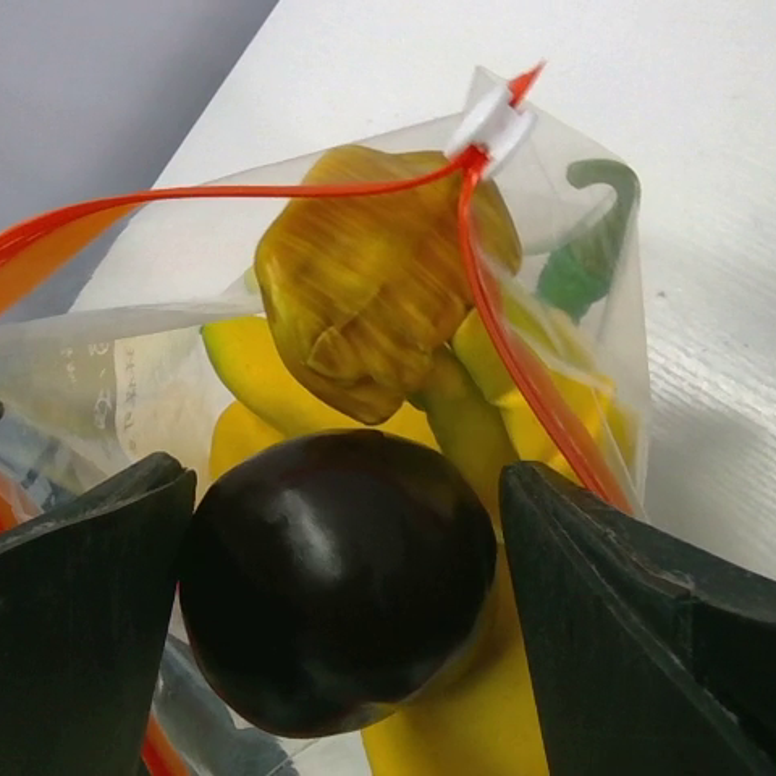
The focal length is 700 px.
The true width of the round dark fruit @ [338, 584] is 6.1 cm.
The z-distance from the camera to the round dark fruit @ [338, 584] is 12.1 cm.
